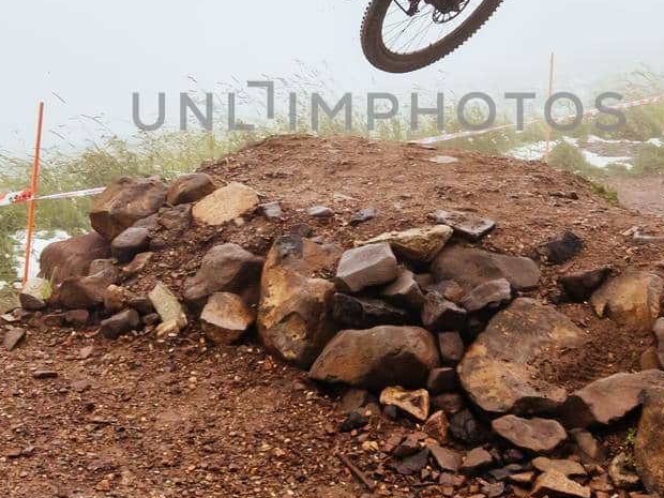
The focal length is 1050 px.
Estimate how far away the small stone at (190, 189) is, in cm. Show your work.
Opposite edges: (165, 195), (215, 183)
Real size ≈ 37.8 cm
Apparent size = sqrt((215 - 165)^2 + (195 - 183)^2) = 51 px
Depth = focal length * real size / apparent size = 1050 * 37.8 / 51 = 778.2 cm
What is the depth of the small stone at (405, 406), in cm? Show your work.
Opposite edges: (379, 402), (430, 406)
Real size ≈ 27.4 cm
Apparent size = sqrt((430 - 379)^2 + (406 - 402)^2) = 51 px
Depth = focal length * real size / apparent size = 1050 * 27.4 / 51 = 564.1 cm
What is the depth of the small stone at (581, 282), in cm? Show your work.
Opposite edges: (556, 283), (610, 276)
Real size ≈ 32.7 cm
Apparent size = sqrt((610 - 556)^2 + (283 - 276)^2) = 54 px
Depth = focal length * real size / apparent size = 1050 * 32.7 / 54 = 635.8 cm
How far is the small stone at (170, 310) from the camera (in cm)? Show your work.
Opposite edges: (160, 282), (173, 336)
Real size ≈ 36.3 cm
Apparent size = sqrt((173 - 160)^2 + (336 - 282)^2) = 56 px
Depth = focal length * real size / apparent size = 1050 * 36.3 / 56 = 680.6 cm
